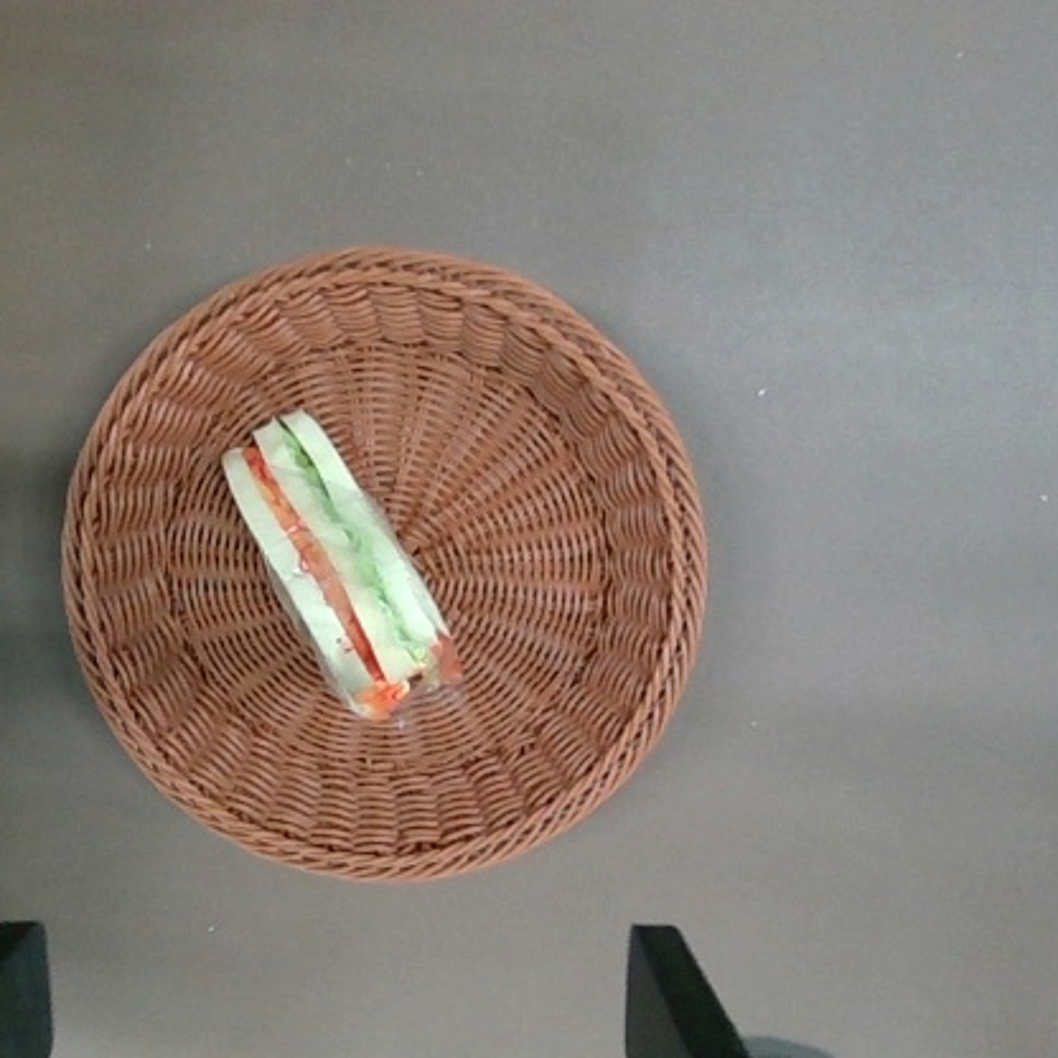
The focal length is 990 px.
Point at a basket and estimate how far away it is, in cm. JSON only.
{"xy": [619, 512], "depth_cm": 46.9}
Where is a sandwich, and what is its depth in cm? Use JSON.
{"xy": [336, 565], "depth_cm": 40.6}
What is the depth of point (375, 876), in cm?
48.4
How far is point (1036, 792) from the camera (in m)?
0.523
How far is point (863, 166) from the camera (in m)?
0.447
